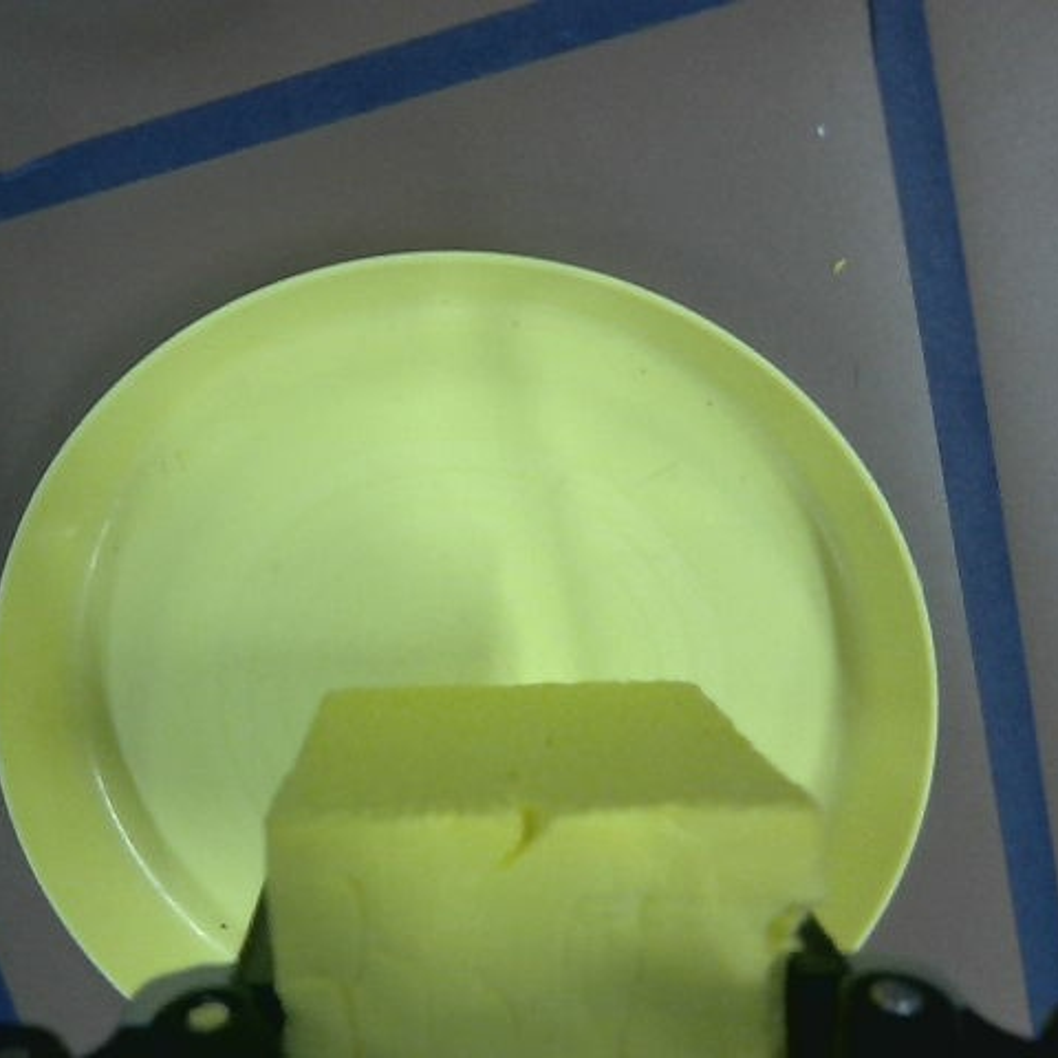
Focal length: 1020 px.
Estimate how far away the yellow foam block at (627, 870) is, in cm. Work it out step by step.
Actual size ≈ 6.6 cm
Opposite edges: (267, 870), (823, 870)
Apparent size = 823 − 267 = 556 px
Depth = focal length × actual size ÷ apparent size = 1020 × 6.6 ÷ 556 = 12.1 cm
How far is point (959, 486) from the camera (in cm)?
21.8
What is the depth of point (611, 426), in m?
0.22
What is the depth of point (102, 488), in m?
0.22
